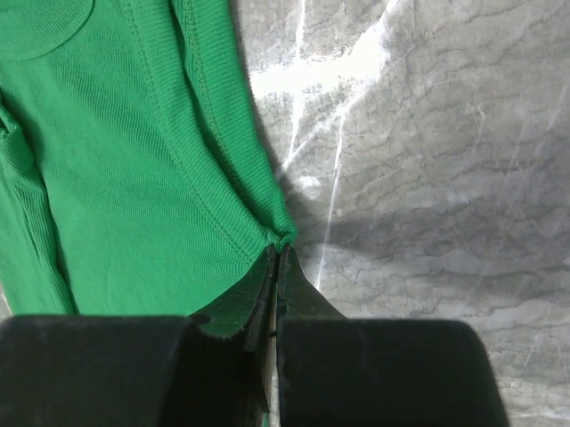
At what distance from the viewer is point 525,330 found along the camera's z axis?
0.14 m

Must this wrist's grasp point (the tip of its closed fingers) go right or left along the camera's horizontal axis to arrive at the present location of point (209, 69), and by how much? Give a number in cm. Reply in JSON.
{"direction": "left", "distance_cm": 2.9}

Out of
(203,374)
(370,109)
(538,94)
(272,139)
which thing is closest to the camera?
(203,374)

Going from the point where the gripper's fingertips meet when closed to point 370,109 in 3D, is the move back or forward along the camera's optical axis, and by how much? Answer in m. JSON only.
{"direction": "back", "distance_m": 0.021}

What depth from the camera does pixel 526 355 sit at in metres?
0.14

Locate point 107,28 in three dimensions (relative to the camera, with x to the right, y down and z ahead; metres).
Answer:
(-0.086, -0.086, 0.161)

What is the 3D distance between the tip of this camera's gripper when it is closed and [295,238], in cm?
1.4

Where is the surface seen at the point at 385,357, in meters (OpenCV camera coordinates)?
(0.008, 0.013, 0.031)

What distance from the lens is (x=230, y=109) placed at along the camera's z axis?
14.8 cm

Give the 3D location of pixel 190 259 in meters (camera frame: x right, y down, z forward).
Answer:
(-0.055, 0.026, 0.190)

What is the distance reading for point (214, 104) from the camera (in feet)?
0.49

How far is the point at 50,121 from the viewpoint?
19.7 cm

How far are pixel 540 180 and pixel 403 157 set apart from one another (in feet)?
0.15

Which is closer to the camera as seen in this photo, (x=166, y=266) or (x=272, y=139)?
(x=272, y=139)

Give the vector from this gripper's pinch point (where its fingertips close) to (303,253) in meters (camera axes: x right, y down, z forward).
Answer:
(0.011, 0.001, 0.016)

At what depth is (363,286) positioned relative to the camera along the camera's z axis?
0.519 feet

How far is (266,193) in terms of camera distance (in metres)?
0.15

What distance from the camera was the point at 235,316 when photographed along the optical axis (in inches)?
3.03

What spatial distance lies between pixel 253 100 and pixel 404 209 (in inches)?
3.01

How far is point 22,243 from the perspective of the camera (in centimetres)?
25.1

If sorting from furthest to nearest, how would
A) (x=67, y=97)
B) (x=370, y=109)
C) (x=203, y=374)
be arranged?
(x=67, y=97)
(x=370, y=109)
(x=203, y=374)

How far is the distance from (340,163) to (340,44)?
0.04 m

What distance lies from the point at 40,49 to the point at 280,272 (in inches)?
7.08

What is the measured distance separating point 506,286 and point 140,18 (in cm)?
18.3

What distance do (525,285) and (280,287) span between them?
0.312 feet

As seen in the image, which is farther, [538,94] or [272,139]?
[272,139]

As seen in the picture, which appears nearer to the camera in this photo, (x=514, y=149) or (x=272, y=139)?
(x=514, y=149)
